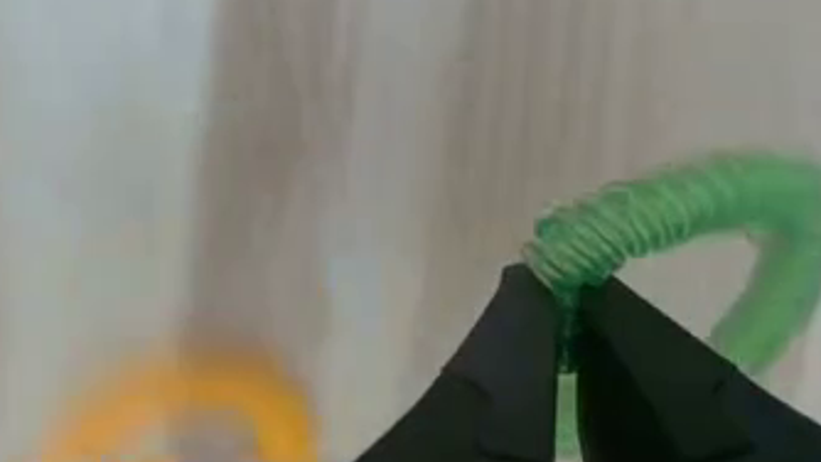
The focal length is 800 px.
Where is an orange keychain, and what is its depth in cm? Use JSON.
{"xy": [170, 394], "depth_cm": 15.5}
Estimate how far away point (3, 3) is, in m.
0.139
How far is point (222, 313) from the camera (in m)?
0.158
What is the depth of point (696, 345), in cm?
8.0
